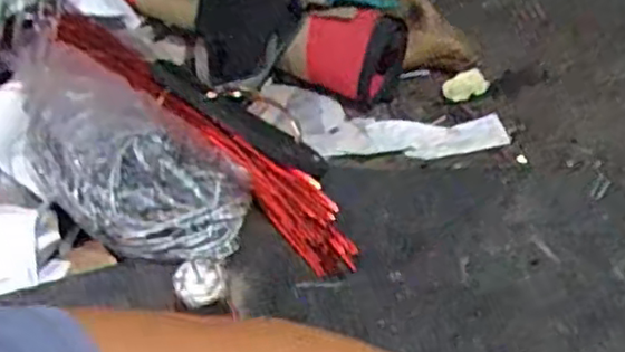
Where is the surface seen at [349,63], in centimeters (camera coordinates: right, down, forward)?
(5.8, -17.3, 115.5)

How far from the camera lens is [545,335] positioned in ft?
3.035

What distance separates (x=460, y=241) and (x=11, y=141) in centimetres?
59.2

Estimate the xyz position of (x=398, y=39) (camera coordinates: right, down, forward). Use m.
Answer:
(0.135, -0.212, 1.168)

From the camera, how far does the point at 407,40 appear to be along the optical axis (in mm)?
1170

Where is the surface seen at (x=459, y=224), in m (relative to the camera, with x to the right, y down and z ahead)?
(0.205, 0.067, 1.037)

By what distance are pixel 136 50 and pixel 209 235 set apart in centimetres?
35.9

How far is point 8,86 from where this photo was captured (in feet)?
3.453

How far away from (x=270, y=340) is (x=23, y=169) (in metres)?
0.716

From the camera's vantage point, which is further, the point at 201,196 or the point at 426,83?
the point at 426,83

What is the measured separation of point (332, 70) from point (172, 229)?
402 millimetres

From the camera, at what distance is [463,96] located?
1.186m

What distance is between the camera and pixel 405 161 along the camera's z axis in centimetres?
108.1

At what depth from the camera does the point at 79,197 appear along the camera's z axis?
35.67 inches

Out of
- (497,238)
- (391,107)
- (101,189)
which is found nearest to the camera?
(101,189)

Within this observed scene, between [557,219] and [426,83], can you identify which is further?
[426,83]

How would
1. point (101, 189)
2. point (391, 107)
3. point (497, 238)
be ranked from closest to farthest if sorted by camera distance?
point (101, 189) → point (497, 238) → point (391, 107)

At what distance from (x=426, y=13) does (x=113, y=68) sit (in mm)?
483

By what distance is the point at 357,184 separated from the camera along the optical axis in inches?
41.51

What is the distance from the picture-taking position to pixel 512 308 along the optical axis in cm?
94.2

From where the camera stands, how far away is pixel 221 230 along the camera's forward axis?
904 millimetres

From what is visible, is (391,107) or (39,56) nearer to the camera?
(39,56)

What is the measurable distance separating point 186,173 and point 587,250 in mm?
542
